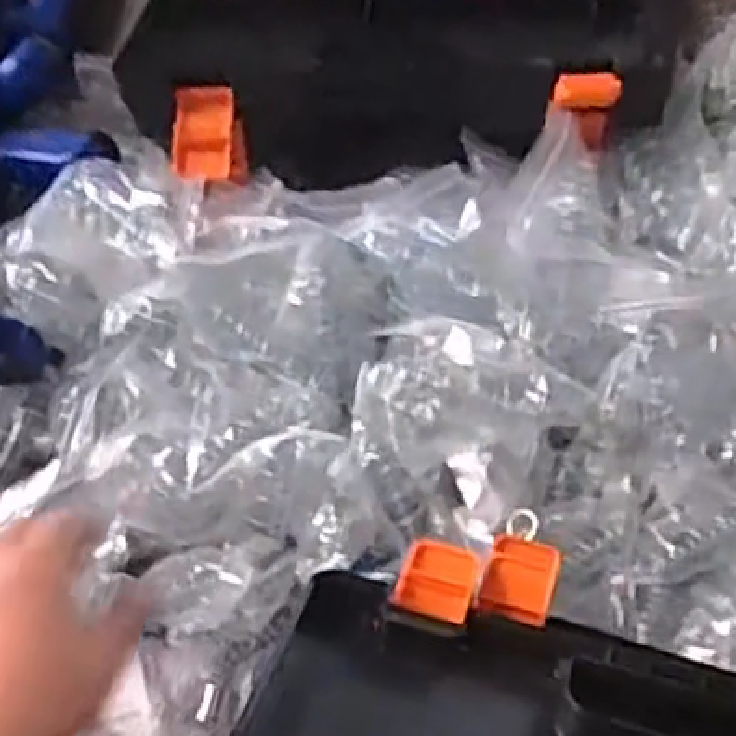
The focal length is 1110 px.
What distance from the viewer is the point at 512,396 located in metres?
0.598

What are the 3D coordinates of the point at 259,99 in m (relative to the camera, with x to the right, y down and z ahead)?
(-0.070, -0.173, 0.733)

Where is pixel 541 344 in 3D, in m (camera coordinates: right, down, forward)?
(0.100, -0.013, 0.638)

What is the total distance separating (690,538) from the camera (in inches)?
23.78

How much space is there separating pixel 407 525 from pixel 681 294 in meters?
0.200

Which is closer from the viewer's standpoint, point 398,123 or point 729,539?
point 729,539

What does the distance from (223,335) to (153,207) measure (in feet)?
0.312

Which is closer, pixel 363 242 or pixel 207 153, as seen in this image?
pixel 363 242

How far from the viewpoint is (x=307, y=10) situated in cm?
77.9

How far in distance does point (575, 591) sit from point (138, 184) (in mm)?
352

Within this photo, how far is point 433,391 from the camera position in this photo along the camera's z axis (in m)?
0.606

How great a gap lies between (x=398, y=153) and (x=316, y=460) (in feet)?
0.834

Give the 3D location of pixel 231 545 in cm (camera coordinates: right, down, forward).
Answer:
(-7.5, 9.7, 60.8)

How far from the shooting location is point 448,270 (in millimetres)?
639

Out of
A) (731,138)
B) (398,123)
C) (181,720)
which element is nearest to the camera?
(181,720)

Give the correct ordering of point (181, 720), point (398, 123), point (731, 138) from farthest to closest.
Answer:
point (398, 123)
point (731, 138)
point (181, 720)

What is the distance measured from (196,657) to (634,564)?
0.795ft

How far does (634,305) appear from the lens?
623mm

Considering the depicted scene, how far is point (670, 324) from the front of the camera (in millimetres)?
623

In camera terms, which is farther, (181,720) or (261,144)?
(261,144)

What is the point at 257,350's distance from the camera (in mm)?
637

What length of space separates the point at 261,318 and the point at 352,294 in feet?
0.187

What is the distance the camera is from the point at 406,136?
2.497ft
